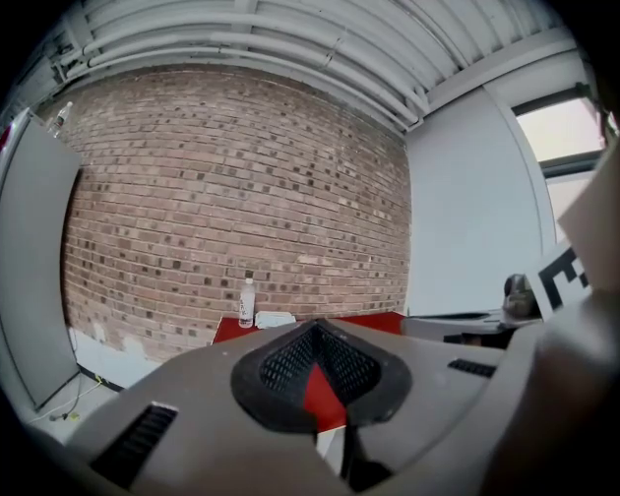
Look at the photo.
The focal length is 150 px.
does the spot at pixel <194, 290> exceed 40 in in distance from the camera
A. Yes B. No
B
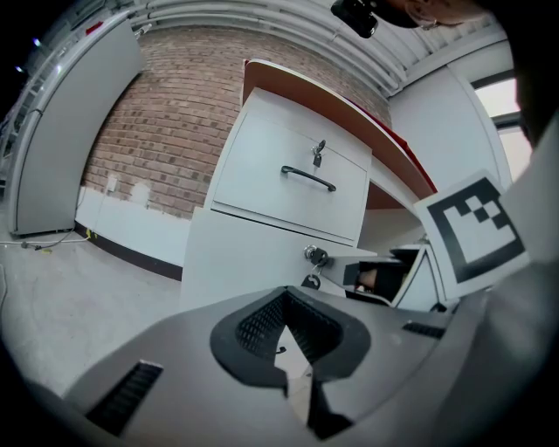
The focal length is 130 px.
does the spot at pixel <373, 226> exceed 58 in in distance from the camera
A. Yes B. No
B
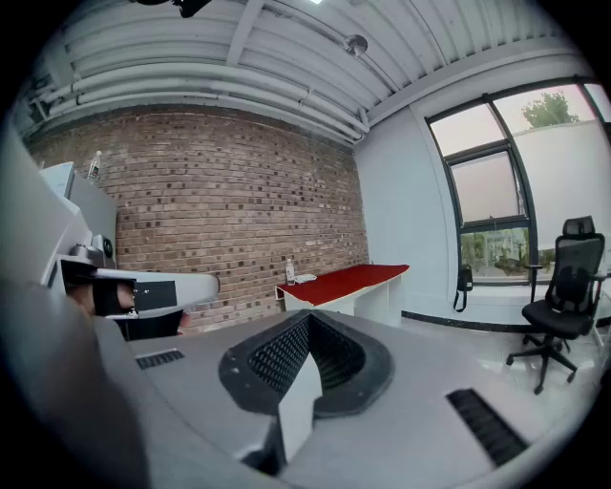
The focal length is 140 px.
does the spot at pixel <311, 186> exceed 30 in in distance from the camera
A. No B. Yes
B
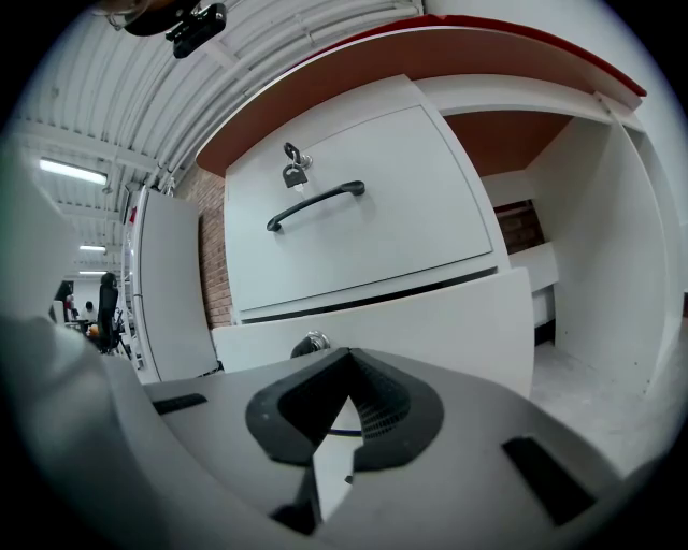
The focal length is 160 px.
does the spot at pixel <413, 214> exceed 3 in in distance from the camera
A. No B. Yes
B
